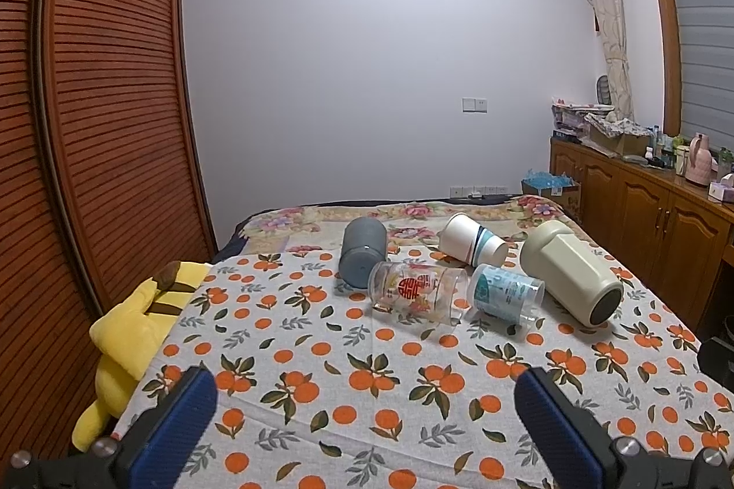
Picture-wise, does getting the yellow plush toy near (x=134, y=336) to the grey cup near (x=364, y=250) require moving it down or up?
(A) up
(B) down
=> (A) up
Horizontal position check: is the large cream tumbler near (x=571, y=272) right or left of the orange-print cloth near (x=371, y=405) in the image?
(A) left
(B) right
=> (B) right
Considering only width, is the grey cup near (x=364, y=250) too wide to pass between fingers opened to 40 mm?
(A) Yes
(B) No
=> (A) Yes
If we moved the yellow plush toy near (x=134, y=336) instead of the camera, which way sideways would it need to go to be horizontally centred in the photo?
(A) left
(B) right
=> (B) right
